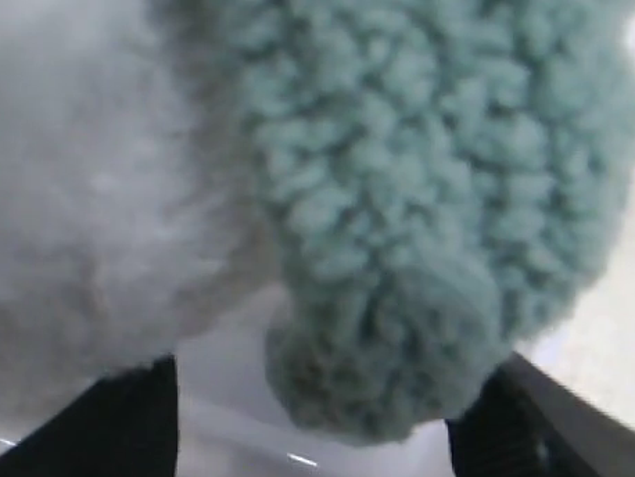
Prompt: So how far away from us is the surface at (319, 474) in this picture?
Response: 0.163 meters

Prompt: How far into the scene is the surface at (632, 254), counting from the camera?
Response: 0.182 meters

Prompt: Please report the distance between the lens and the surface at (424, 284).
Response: 0.063 meters

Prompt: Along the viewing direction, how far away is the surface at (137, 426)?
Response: 0.093 meters

